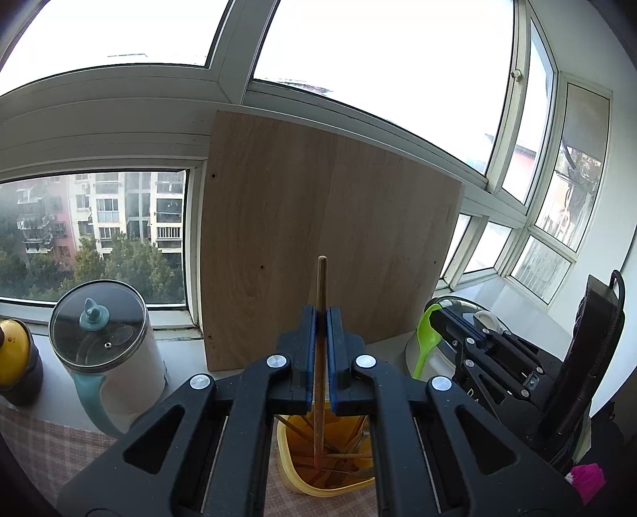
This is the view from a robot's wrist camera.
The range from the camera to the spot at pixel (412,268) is 20 in.
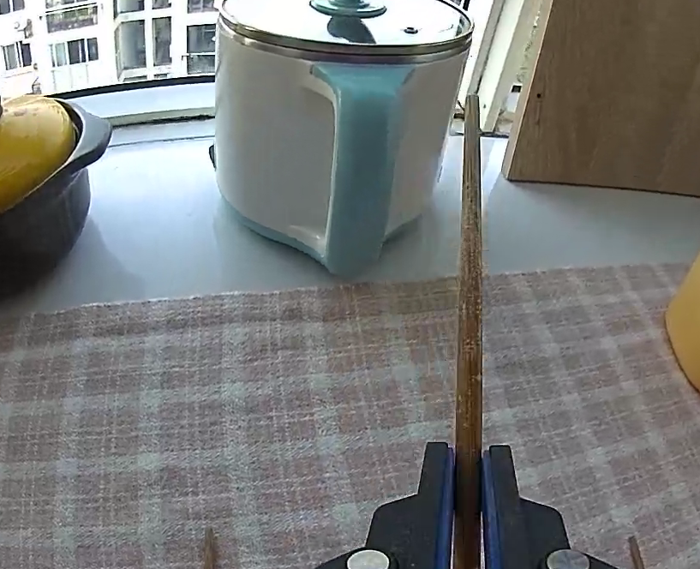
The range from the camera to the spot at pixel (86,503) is 9 in.
